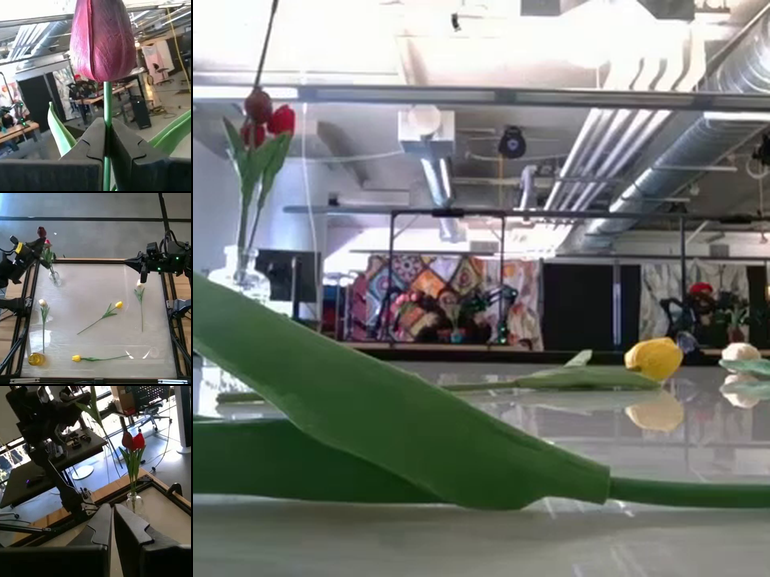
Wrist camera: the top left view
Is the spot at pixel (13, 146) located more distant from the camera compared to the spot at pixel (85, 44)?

yes

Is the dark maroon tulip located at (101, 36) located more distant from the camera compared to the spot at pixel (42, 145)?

no

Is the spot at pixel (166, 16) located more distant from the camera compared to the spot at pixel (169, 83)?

no

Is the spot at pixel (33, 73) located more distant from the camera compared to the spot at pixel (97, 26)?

yes

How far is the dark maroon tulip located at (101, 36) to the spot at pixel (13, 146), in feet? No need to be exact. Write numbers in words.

eleven feet

